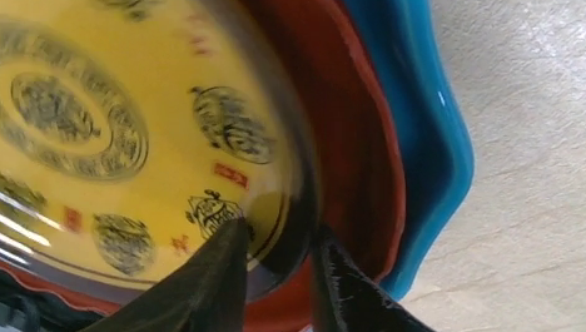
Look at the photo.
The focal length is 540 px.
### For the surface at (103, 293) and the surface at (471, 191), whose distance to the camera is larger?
The surface at (103, 293).

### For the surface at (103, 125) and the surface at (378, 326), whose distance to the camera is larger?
The surface at (103, 125).

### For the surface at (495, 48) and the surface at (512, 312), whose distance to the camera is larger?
The surface at (512, 312).

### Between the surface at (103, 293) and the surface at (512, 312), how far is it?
0.138 m.

